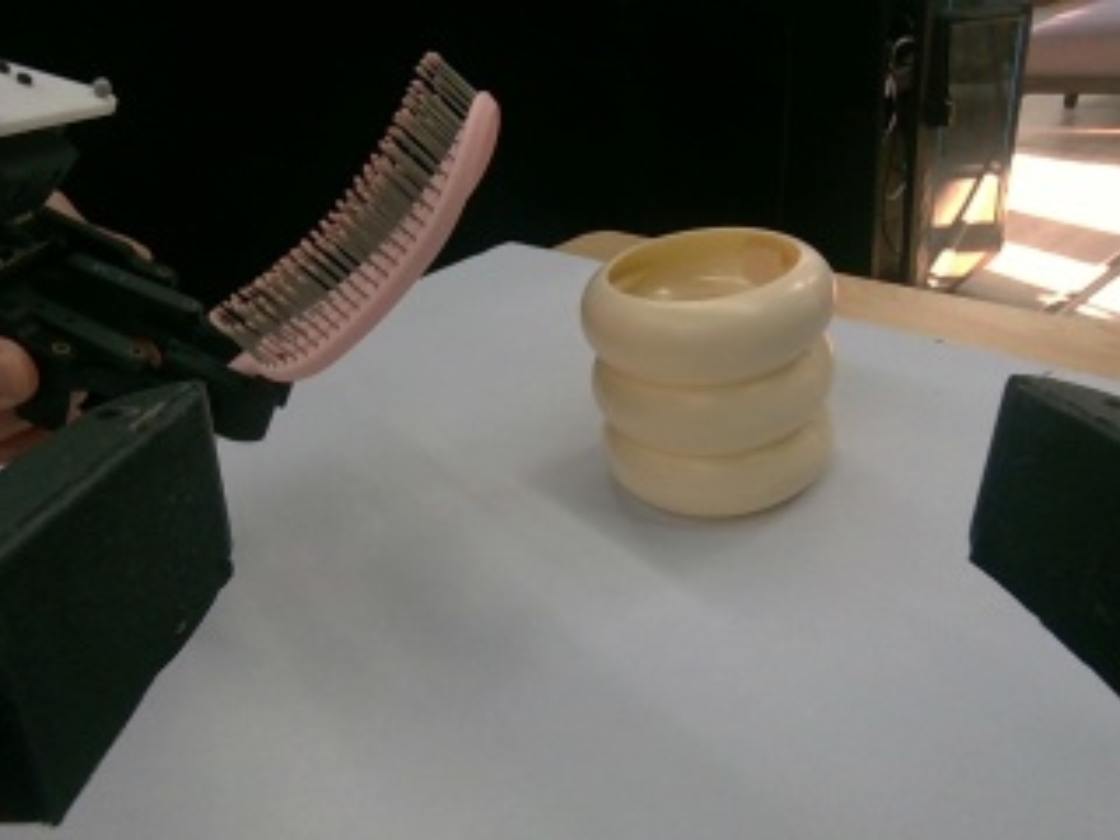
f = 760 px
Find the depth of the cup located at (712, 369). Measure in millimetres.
284mm

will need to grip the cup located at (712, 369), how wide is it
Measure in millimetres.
96mm

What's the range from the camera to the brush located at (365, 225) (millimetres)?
247mm

